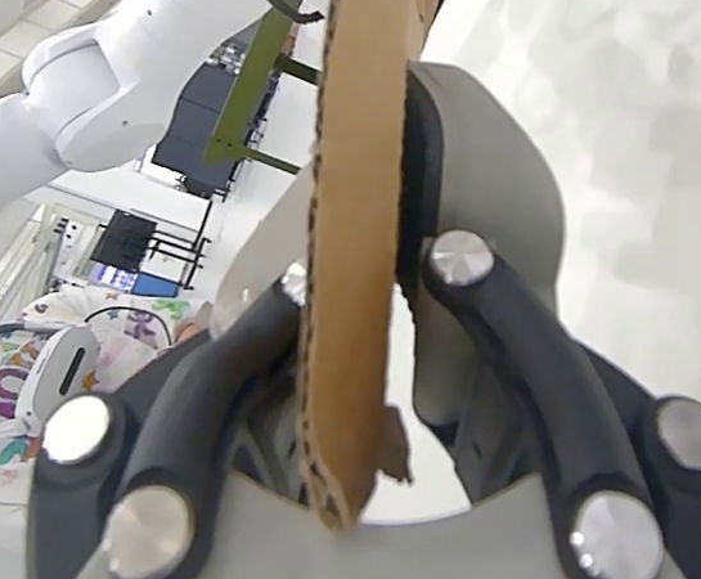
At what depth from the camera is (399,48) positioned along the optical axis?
8.2 cm

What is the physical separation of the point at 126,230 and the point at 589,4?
5.260 meters

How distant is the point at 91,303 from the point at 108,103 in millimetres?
638

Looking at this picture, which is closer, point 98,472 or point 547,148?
point 98,472

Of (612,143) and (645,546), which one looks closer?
(645,546)

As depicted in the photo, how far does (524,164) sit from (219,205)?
5.537 m

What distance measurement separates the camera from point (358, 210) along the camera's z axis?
82 millimetres

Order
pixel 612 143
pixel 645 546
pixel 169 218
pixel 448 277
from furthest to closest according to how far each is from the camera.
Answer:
pixel 169 218 → pixel 612 143 → pixel 448 277 → pixel 645 546

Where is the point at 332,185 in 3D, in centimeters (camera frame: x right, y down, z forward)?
(-0.3, -1.3, 7.9)

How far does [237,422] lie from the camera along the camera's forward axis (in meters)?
0.079

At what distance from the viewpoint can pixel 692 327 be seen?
9.14 inches

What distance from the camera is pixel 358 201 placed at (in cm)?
8.2

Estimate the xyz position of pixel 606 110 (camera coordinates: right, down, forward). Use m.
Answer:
(0.137, -0.093, 0.307)

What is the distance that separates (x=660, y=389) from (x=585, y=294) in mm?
68

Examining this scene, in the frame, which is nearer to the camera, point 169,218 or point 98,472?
point 98,472

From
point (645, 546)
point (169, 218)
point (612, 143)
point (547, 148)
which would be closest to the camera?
point (645, 546)

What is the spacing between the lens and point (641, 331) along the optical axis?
10.24 inches

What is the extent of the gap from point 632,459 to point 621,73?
286mm

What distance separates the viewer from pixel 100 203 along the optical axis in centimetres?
540.5

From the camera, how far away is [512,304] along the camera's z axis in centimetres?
8.0

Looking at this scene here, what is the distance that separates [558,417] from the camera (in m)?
0.072

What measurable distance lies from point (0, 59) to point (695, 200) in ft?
22.821

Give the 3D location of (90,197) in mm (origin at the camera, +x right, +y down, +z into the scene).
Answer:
(-2204, -779, 5385)
